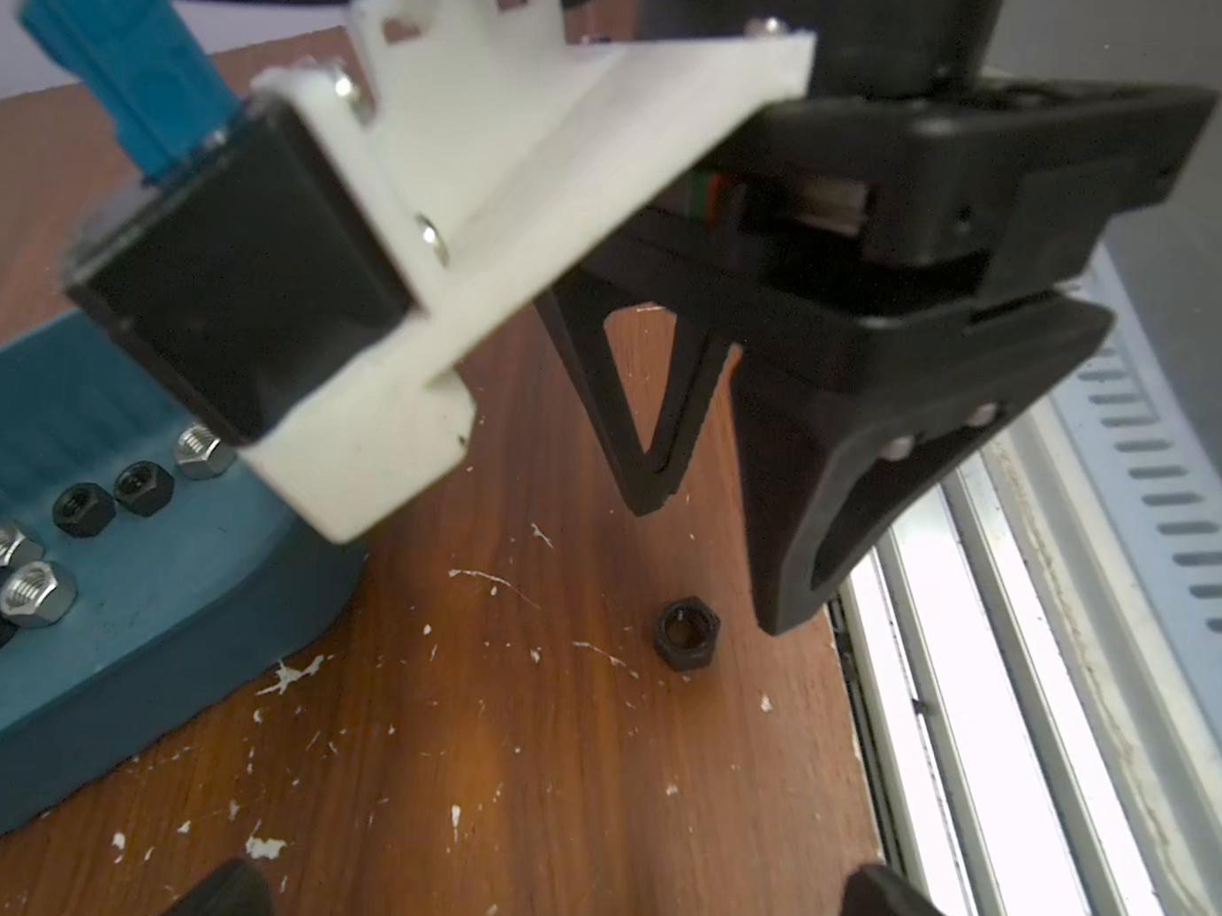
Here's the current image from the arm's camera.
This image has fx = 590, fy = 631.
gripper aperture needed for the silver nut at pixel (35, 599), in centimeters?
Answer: 2.7 cm
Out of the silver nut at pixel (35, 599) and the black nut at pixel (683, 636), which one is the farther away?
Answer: the silver nut
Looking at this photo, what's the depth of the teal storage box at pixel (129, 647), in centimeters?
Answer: 16.7 cm
